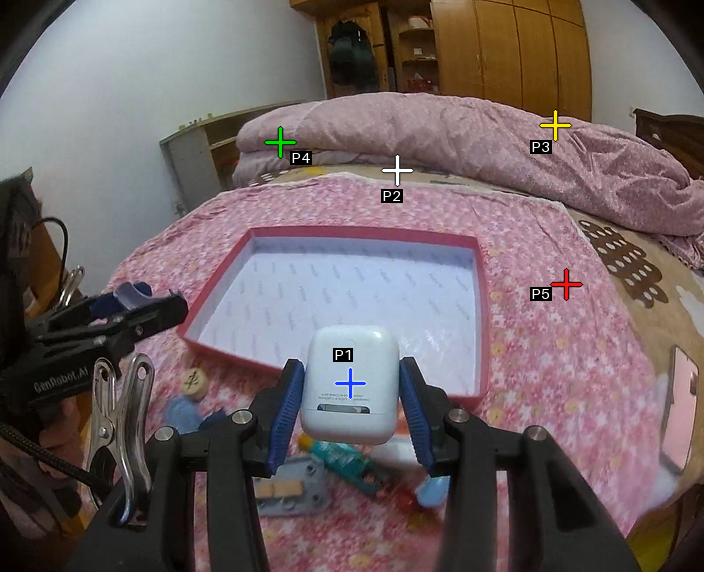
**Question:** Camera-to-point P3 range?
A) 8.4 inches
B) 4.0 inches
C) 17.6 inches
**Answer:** C

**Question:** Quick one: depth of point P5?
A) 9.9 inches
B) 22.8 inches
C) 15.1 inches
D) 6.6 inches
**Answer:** A

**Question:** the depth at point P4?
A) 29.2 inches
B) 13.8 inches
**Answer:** A

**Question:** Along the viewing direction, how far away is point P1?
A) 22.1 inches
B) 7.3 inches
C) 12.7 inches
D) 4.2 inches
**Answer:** D

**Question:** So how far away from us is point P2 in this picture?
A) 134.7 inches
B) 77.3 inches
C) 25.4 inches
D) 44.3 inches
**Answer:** C

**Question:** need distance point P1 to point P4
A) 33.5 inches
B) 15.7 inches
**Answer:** A

